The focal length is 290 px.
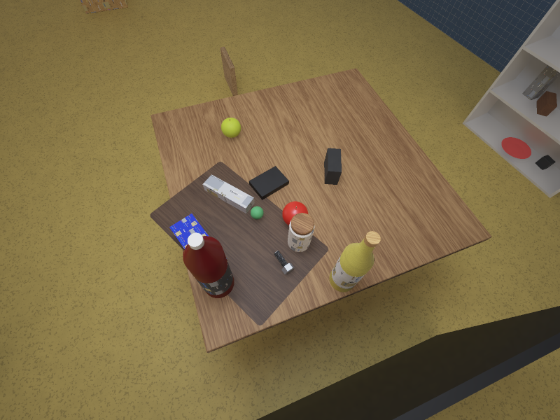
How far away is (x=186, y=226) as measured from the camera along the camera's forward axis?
0.859 meters

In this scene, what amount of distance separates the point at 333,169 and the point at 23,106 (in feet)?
7.978

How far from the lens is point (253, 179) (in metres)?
1.004

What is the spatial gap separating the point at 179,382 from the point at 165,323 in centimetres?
27.0

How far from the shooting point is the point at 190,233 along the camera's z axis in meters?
0.848

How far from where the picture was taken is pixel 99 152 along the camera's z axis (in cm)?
192.7

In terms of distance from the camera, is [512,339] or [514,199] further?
[514,199]

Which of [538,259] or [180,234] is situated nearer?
[180,234]

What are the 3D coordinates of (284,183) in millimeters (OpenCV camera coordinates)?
(16, -91, 1001)

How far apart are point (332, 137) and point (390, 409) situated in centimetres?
89.0

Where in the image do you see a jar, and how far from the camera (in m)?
(300, 232), 0.785 m

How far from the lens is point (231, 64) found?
2026 mm

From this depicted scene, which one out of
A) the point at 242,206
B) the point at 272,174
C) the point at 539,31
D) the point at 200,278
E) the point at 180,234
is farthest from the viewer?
the point at 539,31

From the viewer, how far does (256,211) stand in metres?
0.919

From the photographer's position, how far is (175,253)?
159.3 cm

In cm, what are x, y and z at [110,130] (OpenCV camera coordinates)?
(-117.9, -55.4, 202.4)

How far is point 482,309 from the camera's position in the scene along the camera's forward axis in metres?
1.495

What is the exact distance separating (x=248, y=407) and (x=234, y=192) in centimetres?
96.2

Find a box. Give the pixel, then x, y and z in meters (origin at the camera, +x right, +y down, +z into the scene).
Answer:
(269, 183), at (-0.037, -0.093, 0.999)
